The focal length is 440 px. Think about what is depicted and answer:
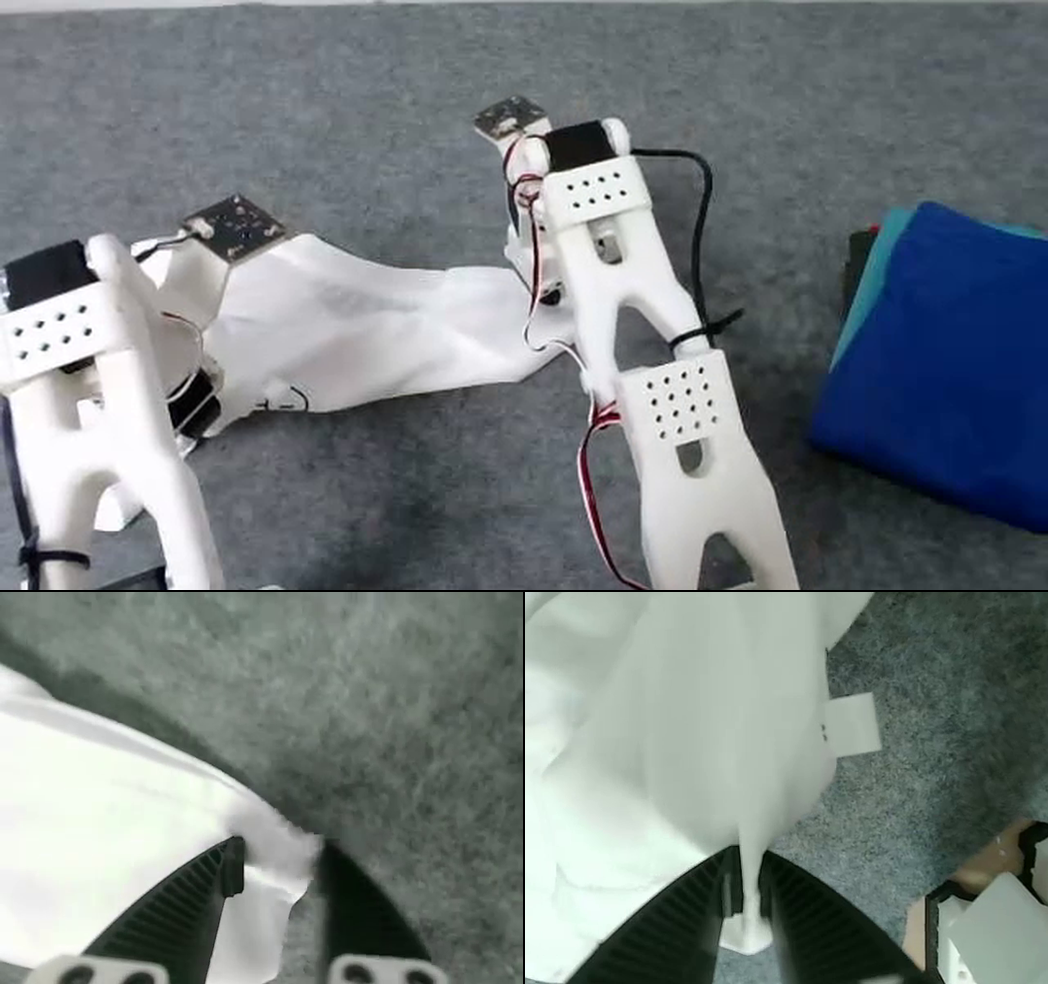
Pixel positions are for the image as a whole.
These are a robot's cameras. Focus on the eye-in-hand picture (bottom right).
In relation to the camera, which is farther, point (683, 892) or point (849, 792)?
point (849, 792)

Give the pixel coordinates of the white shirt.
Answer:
[639, 746]

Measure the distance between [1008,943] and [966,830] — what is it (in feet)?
0.18

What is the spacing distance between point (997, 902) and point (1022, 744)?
70mm

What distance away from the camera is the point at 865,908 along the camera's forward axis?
224 millimetres

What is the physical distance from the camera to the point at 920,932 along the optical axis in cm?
24.0

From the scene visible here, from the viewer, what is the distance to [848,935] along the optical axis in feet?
0.31

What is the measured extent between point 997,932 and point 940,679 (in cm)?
10.8

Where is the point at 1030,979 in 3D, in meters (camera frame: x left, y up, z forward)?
(-0.091, -0.072, 0.168)

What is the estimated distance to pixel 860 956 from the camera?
89 millimetres

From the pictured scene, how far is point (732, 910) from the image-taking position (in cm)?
12.0

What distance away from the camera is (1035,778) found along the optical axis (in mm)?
208

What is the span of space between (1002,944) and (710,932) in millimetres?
139

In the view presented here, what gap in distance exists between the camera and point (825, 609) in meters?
0.15

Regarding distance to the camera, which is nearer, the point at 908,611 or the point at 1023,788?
the point at 908,611

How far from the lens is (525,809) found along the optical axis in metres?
0.17

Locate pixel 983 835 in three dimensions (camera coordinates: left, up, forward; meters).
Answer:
(-0.095, -0.023, 0.217)

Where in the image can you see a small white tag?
(852, 727)
